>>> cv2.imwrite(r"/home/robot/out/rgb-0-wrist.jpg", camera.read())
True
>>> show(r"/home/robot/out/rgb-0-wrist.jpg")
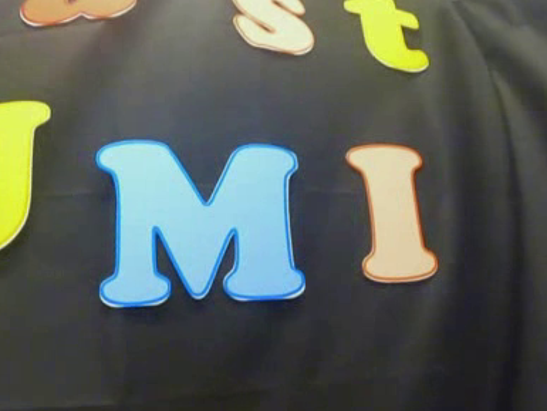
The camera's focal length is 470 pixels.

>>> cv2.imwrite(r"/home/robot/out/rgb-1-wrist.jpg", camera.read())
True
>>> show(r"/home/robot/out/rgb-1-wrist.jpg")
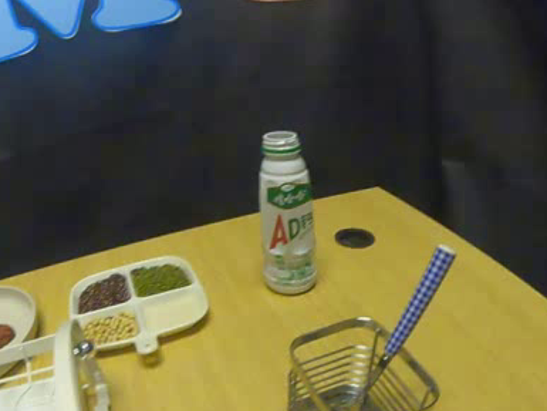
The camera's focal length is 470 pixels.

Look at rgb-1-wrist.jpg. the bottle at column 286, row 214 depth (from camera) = 483 mm
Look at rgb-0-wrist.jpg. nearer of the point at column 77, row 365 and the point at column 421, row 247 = the point at column 77, row 365
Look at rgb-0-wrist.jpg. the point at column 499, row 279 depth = 970 mm
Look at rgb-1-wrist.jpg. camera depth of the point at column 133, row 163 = 771 mm
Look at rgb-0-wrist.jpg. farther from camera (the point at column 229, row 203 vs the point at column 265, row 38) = the point at column 265, row 38
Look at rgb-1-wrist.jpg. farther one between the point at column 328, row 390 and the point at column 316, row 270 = the point at column 316, row 270
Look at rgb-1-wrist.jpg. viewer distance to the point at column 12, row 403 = 339 mm
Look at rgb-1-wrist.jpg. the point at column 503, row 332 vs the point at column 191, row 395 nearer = the point at column 191, row 395
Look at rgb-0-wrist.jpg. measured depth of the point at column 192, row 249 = 773 mm
